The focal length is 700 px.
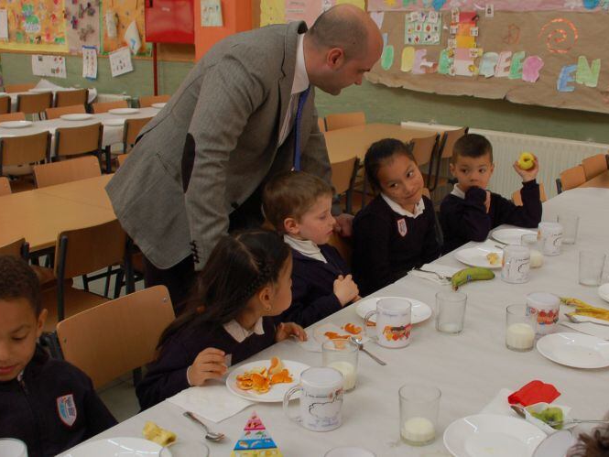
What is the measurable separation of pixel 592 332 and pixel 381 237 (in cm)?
104

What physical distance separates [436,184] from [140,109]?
2945mm

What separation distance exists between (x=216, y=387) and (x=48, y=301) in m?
1.77

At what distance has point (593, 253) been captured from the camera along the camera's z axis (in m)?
2.31

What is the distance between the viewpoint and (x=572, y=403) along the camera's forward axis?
153 cm

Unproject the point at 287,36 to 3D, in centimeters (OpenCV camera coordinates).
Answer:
(-5, -62, 226)

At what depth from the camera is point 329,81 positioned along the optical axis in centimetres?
234

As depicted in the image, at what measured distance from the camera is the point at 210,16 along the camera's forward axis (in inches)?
283

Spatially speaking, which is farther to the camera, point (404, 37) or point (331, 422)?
point (404, 37)

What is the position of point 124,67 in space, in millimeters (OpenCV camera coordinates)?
(-2106, -1897, 8481)

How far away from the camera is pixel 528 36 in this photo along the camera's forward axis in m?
5.38

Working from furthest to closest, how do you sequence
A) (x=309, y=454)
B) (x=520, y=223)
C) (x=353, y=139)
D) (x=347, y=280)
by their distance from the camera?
1. (x=353, y=139)
2. (x=520, y=223)
3. (x=347, y=280)
4. (x=309, y=454)

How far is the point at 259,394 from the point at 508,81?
4660mm

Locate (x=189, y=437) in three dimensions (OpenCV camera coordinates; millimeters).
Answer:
(-230, 420, 1436)

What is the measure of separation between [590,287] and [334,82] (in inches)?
43.5

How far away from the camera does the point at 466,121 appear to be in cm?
601

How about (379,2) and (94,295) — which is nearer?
(94,295)

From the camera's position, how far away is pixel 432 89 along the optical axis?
6052 mm

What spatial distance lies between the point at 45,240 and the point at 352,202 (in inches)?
89.2

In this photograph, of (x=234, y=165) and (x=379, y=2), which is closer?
(x=234, y=165)

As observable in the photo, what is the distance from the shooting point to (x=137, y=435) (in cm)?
146

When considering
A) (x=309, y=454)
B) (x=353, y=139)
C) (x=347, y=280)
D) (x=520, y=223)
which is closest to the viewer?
(x=309, y=454)

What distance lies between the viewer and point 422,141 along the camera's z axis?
5.00m
